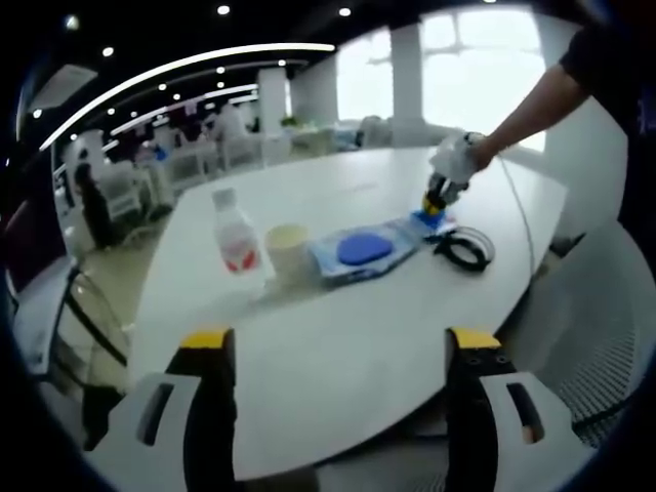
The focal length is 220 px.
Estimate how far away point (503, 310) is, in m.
0.26
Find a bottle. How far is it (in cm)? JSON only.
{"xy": [236, 235], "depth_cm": 25.8}
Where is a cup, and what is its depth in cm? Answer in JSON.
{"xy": [285, 241], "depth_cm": 31.6}
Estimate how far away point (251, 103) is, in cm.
461.2
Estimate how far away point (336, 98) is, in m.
4.00
